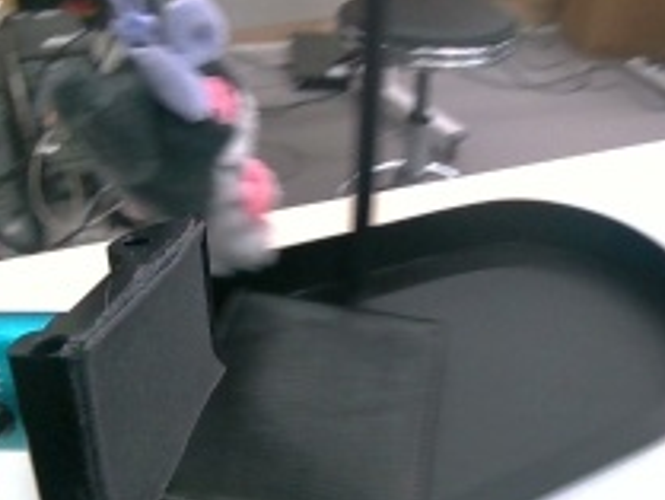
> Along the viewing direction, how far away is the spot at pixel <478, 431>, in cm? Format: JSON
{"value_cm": 28.1}
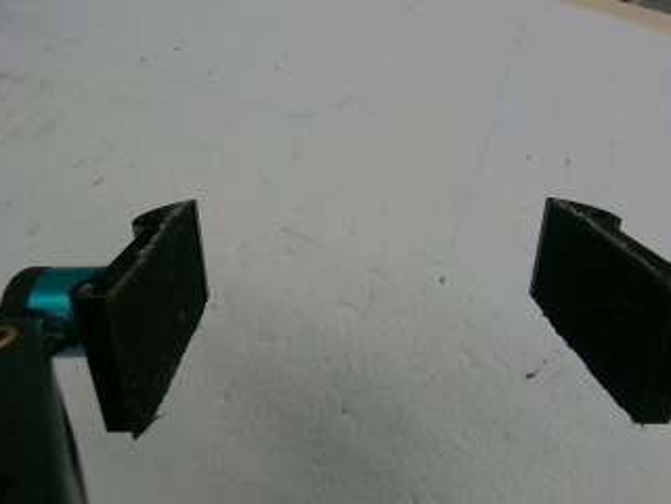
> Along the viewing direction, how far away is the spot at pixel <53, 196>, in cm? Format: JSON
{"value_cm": 18.6}
